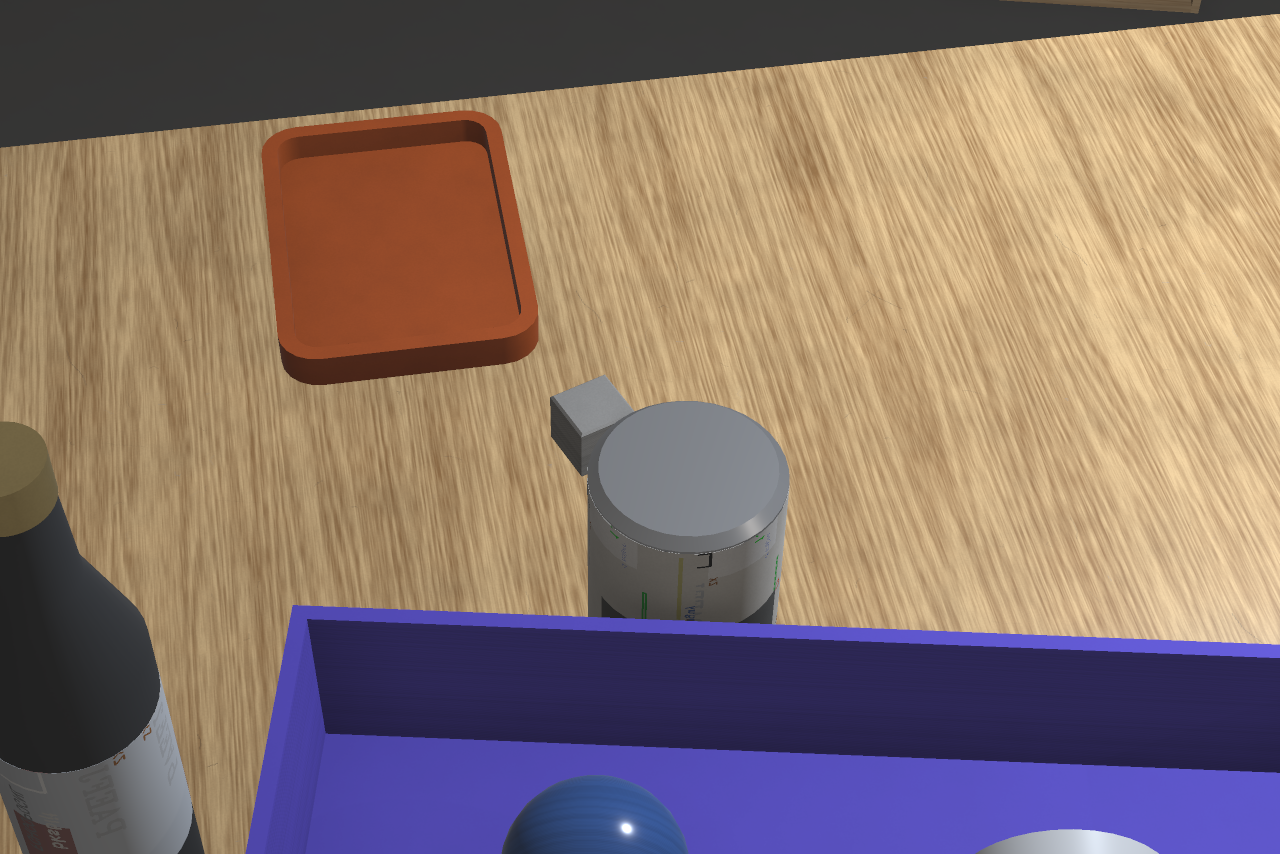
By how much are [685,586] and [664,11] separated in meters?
1.776

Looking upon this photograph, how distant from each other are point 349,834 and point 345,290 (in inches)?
11.59

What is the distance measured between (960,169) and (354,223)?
30.0cm

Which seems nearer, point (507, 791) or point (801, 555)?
point (507, 791)

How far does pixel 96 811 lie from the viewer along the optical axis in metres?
0.703

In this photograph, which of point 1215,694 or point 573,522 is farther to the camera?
point 573,522

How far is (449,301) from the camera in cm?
99.4

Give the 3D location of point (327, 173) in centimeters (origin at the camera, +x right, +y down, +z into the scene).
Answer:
(-15.3, -12.4, 105.4)

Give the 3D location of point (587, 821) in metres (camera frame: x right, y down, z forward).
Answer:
(-0.018, 0.133, 0.726)

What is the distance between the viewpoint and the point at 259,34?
2429 mm

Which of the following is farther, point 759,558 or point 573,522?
point 573,522

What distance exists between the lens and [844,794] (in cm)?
81.3

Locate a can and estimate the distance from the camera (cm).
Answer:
[686,516], 76.6 cm

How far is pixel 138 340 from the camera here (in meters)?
0.978

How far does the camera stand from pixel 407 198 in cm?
104.2

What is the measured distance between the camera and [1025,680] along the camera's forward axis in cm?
78.5

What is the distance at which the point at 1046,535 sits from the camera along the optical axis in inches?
35.69

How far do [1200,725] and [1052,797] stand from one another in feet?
0.202
